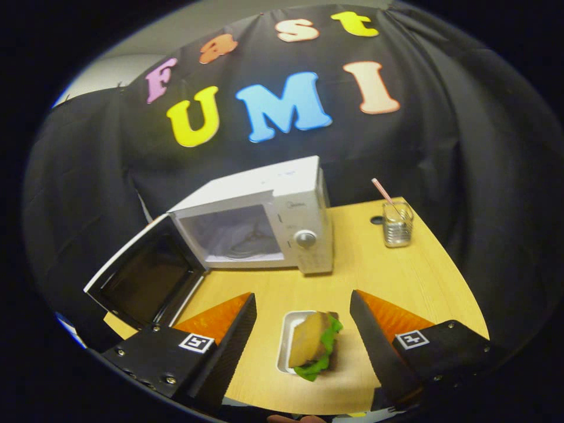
the wooden table seen at (403, 281) distance from lens ... 33.0 centimetres.
closest to lens, the white microwave seen at (286, 217) or the pink straw seen at (382, 190) ... The white microwave.
the surface at (325, 235) distance from lens ... 37.8 centimetres.
estimated 3D distance, the white microwave seen at (286, 217) to the wooden table seen at (403, 281) ... 30.2 centimetres.
Distance (the pink straw seen at (382, 190), the surface at (244, 157)) ... 57.9 centimetres.
the surface at (253, 234) z distance from camera ... 60.7 centimetres.
depth reading for the surface at (244, 157) ... 79.5 centimetres.
